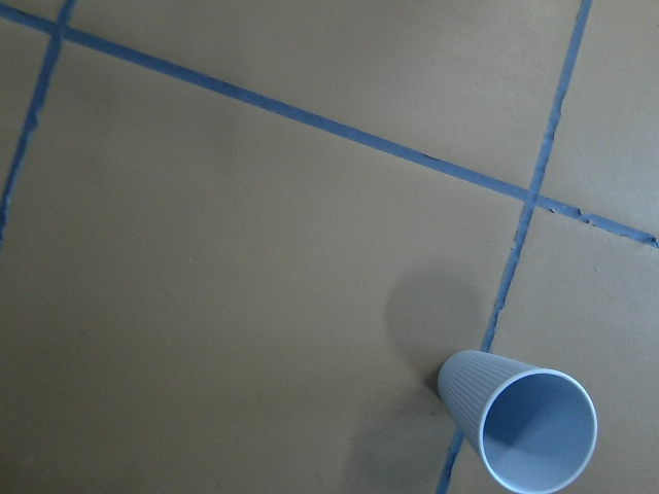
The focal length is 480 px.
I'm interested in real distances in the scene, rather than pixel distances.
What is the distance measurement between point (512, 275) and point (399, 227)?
0.361ft

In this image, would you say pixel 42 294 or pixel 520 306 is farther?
pixel 520 306

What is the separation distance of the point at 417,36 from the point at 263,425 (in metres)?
0.345

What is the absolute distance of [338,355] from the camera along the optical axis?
0.396m

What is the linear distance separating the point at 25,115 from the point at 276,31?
20.1 centimetres

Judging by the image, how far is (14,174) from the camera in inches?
14.05

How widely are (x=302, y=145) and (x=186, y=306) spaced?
0.158m

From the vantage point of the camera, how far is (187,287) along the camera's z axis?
0.378m

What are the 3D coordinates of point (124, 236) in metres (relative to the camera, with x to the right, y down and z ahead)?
(-0.159, -0.011, 0.369)

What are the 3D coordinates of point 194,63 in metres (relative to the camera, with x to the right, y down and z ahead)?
(-0.106, -0.145, 0.373)

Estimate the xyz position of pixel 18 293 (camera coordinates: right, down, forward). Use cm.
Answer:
(-23.5, 3.3, 36.0)

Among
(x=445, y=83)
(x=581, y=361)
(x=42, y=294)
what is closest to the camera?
(x=42, y=294)

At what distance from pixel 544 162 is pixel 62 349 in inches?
16.67

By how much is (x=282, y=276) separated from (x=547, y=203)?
0.784 ft

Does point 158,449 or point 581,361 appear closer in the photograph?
point 158,449

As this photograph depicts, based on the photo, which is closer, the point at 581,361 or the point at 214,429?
the point at 214,429

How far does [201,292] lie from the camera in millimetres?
379

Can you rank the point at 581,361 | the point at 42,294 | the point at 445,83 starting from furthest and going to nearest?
the point at 581,361 > the point at 445,83 > the point at 42,294

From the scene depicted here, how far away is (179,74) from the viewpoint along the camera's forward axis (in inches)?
14.62

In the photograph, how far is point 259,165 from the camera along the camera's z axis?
38.3 cm

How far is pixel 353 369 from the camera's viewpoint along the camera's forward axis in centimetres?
39.9

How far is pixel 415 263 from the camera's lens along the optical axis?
0.404m

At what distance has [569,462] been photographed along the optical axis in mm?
322
